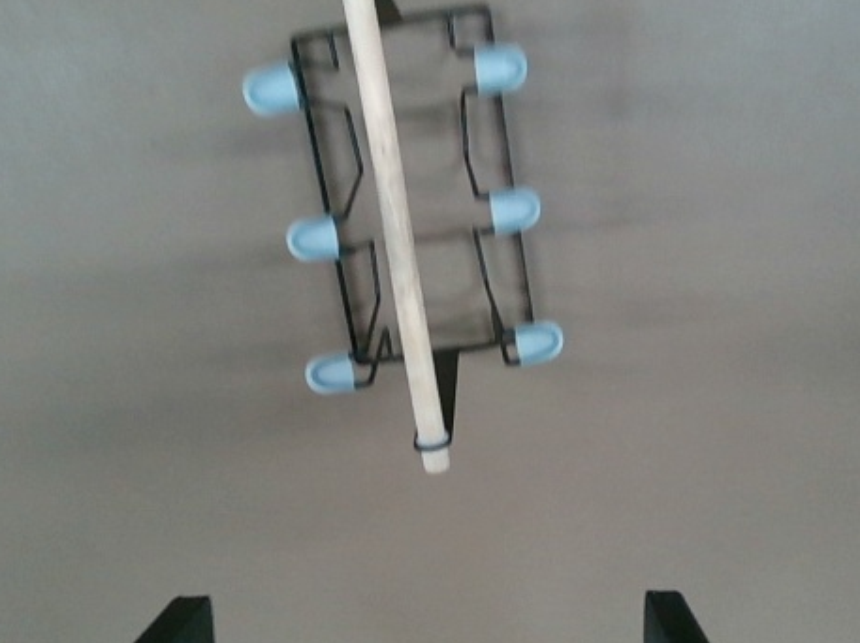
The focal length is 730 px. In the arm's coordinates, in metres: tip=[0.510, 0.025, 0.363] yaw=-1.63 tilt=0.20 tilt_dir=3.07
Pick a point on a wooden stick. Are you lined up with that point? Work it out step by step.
Wooden stick: pixel (392, 192)
Where the gripper would land: (464, 268)
Offset right in the image ≈ -0.027 m
Offset up in the image ≈ 0.073 m
Image right, in the arm's axes = (cos(yaw), sin(yaw)) = (cos(-1.63), sin(-1.63)) = (-0.059, -0.998)
Image up, in the arm's axes = (-sin(yaw), cos(yaw)) = (0.998, -0.059)
Move = offset right · image right + offset up · image up = -0.027 · (-0.059, -0.998) + 0.073 · (0.998, -0.059) = (0.074, 0.023) m
New position = tip + move = (0.510, 0.025) + (0.074, 0.023) = (0.584, 0.048) m
Length of the move = √(0.074² + 0.023²) = 0.077 m
Lined up (within 0.02 m)? 0.077 ≥ 0.02, so no
